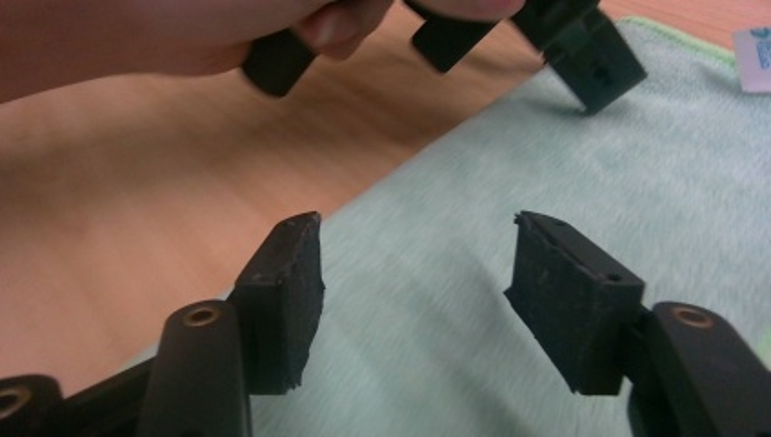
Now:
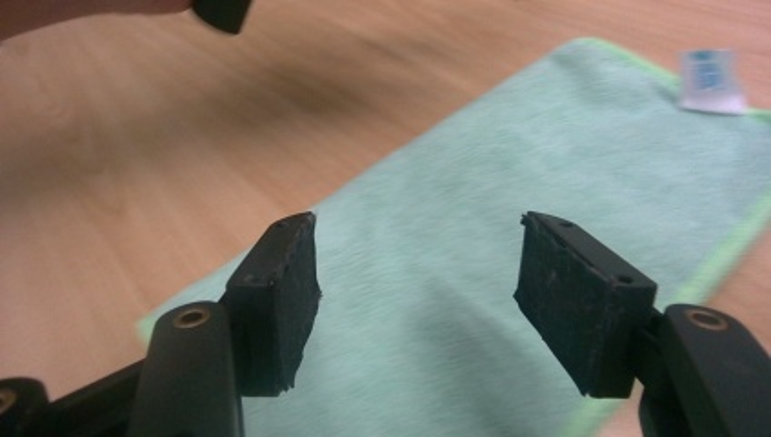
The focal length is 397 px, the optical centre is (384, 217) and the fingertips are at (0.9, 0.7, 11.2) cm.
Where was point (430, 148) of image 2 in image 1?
[445, 154]
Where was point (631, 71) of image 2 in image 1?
[679, 54]
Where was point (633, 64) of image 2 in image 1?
[680, 45]
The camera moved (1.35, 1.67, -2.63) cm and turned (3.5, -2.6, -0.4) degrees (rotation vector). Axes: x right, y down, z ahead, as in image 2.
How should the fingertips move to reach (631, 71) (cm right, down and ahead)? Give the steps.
In image 1: (679, 54)
Lens distortion: small
Corrected for the turn = (679, 54) rotated by (-3.5, 2.6, 0.4) degrees = (702, 79)
Disparity in x = 702 − 631 = 71 px
Pixels from centre = 702 − 384 = 318 px
Depth = (focal length × move right − pixels from centre × move ahead) / disparity = (397 × 1.35 − 318 × (-2.63)) / 71 = (535.95 − (-836.34)) / 71 = 1372.29 / 71 = 19.3 cm
Right of the camera ≈ 12.2 cm
Down from the camera ≈ -7.2 cm
From the fingertips = (right, down, depth) − fingertips = (12.2, -7.2, 19.3) − (0.9, 0.7, 11.2) = (11.3, -7.9, 8.1) cm
Would closing now pinch that exact spot? no
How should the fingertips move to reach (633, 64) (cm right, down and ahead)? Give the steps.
In image 1: (680, 45)
Lens distortion: small
Corrected for the turn = (680, 45) rotated by (-3.5, 2.6, 0.4) degrees = (702, 70)
Disparity in x = 702 − 633 = 69 px
Pixels from centre = 702 − 384 = 318 px
Depth = (focal length × move right − pixels from centre × move ahead) / disparity = (397 × 1.35 − 318 × (-2.63)) / 69 = (535.95 − (-836.34)) / 69 = 1372.29 / 69 = 19.9 cm
Right of the camera ≈ 12.6 cm
Down from the camera ≈ -7.8 cm
From the fingertips = (right, down, depth) − fingertips = (12.6, -7.8, 19.9) − (0.9, 0.7, 11.2) = (11.7, -8.5, 8.7) cm
Would closing now pinch that exact spot? no
